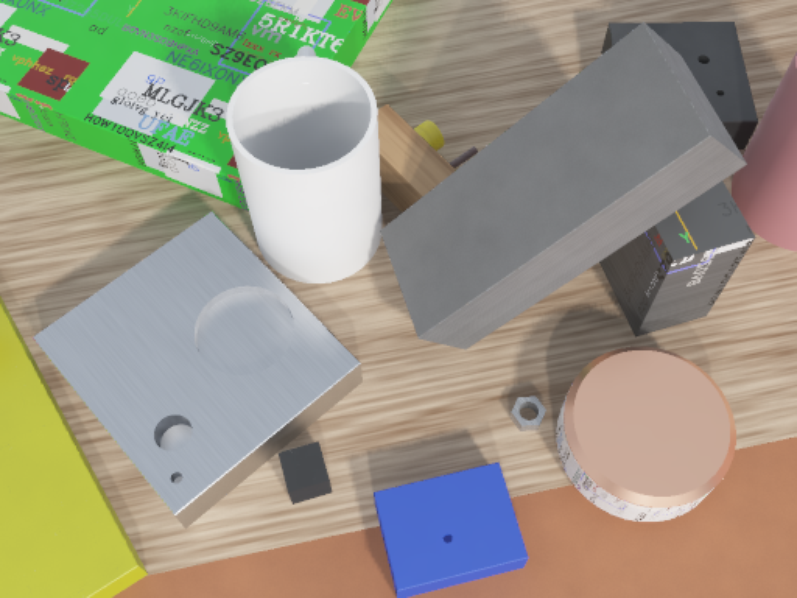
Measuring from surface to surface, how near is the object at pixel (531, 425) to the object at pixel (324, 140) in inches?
4.7
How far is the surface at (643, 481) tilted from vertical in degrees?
90
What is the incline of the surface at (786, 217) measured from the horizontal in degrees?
89
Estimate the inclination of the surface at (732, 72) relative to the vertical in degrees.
90
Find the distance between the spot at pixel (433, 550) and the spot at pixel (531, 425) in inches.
3.4
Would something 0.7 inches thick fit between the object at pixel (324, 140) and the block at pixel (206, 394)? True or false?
false
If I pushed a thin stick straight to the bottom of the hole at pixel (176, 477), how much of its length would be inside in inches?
0.3
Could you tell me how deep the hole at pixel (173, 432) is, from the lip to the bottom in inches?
0.6
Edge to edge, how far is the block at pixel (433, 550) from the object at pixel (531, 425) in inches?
1.1
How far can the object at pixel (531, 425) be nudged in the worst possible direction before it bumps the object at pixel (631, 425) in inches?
0.3
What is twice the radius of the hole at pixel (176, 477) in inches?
0.2
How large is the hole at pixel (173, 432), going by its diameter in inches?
0.8
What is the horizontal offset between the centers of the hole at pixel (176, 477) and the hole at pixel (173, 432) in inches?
0.9
